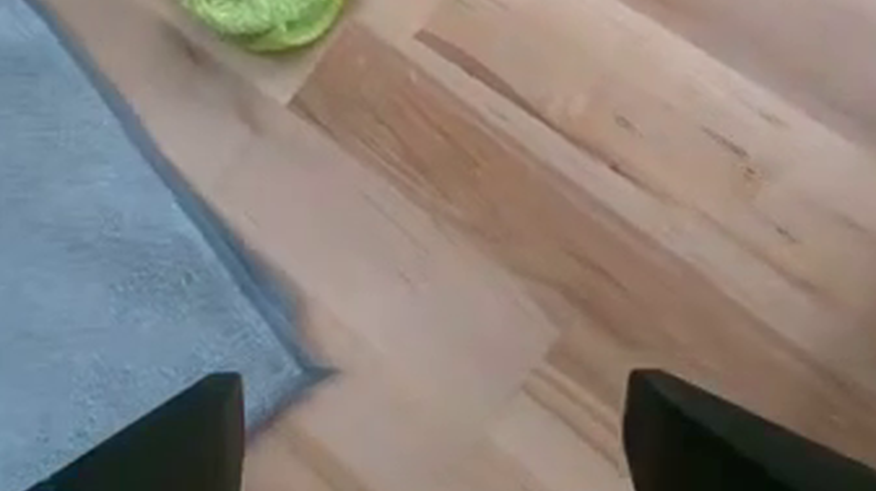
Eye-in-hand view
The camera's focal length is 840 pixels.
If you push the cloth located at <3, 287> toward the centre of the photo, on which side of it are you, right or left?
Left
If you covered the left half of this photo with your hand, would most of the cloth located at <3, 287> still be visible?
No
